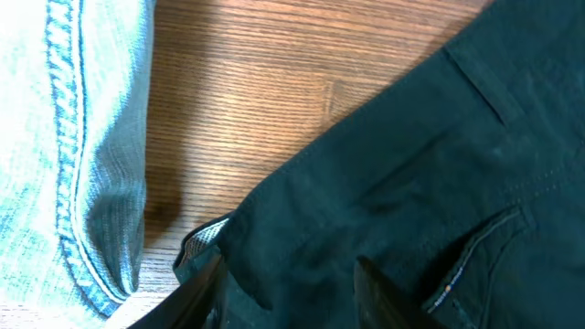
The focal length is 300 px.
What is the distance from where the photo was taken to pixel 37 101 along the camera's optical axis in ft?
0.32

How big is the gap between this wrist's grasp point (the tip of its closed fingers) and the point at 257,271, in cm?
6.2

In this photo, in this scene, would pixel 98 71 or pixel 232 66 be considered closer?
pixel 98 71

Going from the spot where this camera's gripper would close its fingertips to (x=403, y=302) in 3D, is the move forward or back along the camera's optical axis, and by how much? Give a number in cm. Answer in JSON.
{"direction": "back", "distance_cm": 3.0}

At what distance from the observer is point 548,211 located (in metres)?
0.17

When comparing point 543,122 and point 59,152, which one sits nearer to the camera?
point 59,152

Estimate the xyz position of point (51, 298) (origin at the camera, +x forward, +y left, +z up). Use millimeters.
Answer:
(102, 84, -46)

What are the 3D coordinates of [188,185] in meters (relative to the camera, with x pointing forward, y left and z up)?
(0.149, 0.052, -0.010)

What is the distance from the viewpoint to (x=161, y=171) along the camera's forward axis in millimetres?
146

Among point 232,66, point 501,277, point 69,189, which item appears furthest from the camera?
point 501,277

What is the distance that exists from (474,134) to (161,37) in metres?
0.17

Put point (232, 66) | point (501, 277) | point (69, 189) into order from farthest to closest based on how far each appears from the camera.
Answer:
point (501, 277) > point (232, 66) > point (69, 189)

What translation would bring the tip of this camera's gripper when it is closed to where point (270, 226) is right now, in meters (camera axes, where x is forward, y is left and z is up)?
(0.055, 0.011, 0.003)

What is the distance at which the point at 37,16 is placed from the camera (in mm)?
94

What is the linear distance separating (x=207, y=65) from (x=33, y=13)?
64 millimetres

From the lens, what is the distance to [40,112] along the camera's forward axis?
0.323 ft

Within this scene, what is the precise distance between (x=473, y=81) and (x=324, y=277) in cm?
13.1

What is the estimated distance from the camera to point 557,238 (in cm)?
17.3

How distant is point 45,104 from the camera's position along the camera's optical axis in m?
0.10

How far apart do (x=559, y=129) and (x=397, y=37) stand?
106 millimetres

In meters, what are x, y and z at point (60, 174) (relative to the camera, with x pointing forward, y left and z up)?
(0.099, 0.079, -0.003)

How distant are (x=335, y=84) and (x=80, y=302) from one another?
0.465ft

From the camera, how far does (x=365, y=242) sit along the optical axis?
157mm

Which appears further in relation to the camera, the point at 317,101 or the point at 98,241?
the point at 317,101

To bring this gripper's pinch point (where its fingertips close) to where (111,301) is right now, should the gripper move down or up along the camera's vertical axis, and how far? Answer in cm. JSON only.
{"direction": "down", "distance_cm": 1.8}

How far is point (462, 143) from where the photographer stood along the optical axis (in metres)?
0.16

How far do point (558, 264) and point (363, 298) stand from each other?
0.550 ft
